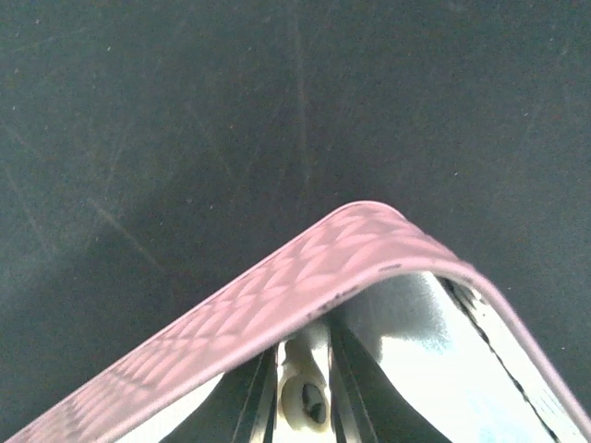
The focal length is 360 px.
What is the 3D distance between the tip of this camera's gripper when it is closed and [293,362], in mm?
4

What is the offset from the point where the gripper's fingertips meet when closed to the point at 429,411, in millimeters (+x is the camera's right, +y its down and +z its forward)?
(36, 20, 5)

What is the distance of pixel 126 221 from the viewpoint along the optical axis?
0.319 feet

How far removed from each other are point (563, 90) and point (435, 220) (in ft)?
0.138

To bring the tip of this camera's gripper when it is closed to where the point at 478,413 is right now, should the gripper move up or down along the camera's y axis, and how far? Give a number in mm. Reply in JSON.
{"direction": "down", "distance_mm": 20}

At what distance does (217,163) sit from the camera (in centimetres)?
9.3

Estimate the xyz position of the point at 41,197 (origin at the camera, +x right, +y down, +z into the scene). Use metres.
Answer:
(-0.068, -0.007, 0.097)

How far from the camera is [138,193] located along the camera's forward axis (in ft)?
0.314

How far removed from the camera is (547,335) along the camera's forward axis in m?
0.096

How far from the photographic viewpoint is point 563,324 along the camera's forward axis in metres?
0.096

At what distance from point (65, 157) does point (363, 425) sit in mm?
95

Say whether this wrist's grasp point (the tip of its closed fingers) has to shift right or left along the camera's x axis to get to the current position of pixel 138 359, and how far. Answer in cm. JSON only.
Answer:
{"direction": "left", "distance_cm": 4.2}

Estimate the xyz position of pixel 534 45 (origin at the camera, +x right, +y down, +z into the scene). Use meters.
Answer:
(0.057, -0.041, 0.084)

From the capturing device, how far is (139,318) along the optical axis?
102 mm

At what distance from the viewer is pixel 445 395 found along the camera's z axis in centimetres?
9.9

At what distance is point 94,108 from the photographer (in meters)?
0.092

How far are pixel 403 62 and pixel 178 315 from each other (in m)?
0.088

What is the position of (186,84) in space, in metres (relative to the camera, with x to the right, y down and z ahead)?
(-0.026, -0.035, 0.090)

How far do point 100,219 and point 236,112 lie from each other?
0.047 meters

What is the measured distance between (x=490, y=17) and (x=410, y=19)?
18 millimetres

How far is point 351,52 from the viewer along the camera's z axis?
0.283 ft
